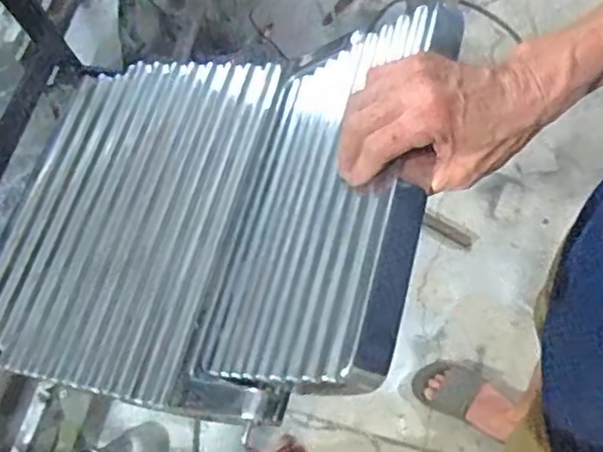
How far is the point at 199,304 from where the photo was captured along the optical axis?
1.987 ft

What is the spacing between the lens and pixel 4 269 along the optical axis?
71.0cm

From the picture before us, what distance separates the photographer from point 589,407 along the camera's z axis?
1.672 feet

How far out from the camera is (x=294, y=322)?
1.563ft

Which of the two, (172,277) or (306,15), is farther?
(306,15)

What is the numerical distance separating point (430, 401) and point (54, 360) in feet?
3.039

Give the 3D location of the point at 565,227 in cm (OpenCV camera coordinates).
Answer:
(62.2, 0.3, 152.2)

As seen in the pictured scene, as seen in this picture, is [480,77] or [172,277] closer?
[480,77]

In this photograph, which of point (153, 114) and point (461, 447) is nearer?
point (153, 114)

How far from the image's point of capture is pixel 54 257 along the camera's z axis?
0.692 m

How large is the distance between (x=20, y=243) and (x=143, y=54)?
1278mm

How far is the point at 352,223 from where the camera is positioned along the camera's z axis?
1.557 ft

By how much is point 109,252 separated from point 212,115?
0.185 metres

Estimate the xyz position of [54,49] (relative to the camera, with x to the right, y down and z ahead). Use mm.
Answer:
(-282, -202, 757)

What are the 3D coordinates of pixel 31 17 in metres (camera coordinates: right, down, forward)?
(-0.297, -0.229, 0.730)

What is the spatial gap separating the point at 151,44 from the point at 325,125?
145.6 cm

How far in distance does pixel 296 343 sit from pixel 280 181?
18.7 cm

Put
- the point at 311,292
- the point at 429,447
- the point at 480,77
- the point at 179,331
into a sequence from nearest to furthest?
the point at 480,77 < the point at 311,292 < the point at 179,331 < the point at 429,447

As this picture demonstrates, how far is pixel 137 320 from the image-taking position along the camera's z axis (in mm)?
626

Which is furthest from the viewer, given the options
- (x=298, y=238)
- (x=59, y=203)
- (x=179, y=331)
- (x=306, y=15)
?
(x=306, y=15)

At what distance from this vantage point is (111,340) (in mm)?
625

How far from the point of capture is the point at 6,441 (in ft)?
4.574

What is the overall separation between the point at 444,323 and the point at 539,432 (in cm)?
77.9
